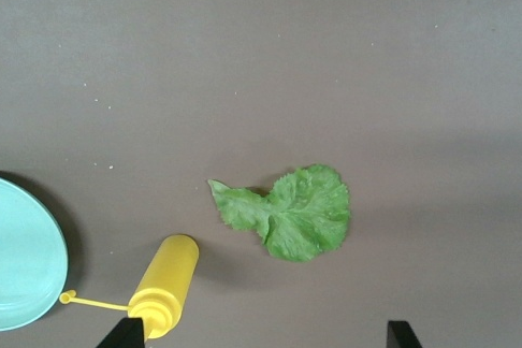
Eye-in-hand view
Q1. Tearing strips off a print of this image starting at its bottom, which of the ruffled green lettuce leaf located at [291, 212] or the yellow squeeze bottle located at [165, 285] is torn away first?
A1. the yellow squeeze bottle

Q2. If the gripper were directly over the ruffled green lettuce leaf located at [291, 212] but should be over the yellow squeeze bottle located at [165, 285], which way should it shift to correct the error, right or left?
A2. left

Q3. Starting your eye at the ruffled green lettuce leaf located at [291, 212] in the image and moving it to the yellow squeeze bottle located at [165, 285], does your gaze move right or left?
A3. left

Q4. Looking from the bottom of the picture upward, is the yellow squeeze bottle located at [165, 285] seen earlier than the ruffled green lettuce leaf located at [291, 212]?
A4. yes

